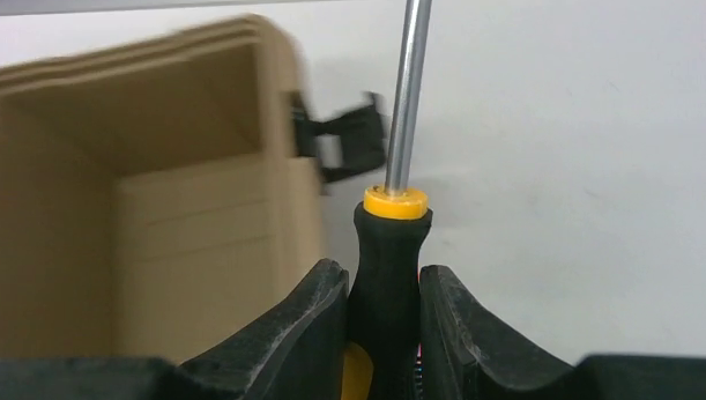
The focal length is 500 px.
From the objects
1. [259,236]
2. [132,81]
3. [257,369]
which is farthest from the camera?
[259,236]

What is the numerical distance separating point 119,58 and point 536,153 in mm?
368

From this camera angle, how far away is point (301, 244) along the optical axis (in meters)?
0.30

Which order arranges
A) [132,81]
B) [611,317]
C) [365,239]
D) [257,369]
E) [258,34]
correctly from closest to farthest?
[257,369]
[365,239]
[258,34]
[132,81]
[611,317]

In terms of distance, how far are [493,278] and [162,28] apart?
46.3cm

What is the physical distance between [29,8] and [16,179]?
35.1cm

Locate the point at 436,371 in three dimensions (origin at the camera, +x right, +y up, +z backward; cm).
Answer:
(1.6, -3.3, -9.6)

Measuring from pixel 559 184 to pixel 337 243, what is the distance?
220mm

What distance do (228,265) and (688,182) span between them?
0.44m

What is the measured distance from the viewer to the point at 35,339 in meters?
0.38

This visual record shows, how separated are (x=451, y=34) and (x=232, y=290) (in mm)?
348

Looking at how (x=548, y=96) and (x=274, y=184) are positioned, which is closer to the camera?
(x=274, y=184)

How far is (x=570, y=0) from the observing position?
532 mm

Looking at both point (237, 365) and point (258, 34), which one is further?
point (258, 34)

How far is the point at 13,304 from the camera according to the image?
1.206ft

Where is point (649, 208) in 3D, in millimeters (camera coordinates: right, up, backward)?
(277, -8, -445)

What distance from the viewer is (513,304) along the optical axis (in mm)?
436

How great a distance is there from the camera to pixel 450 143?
0.50 metres

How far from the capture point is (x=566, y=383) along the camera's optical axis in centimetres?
3.5

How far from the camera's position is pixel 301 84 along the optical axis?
0.34 metres

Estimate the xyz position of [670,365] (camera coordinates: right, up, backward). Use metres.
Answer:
(0.021, -0.011, -0.031)

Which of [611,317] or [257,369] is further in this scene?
[611,317]

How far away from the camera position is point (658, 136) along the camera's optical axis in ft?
1.53
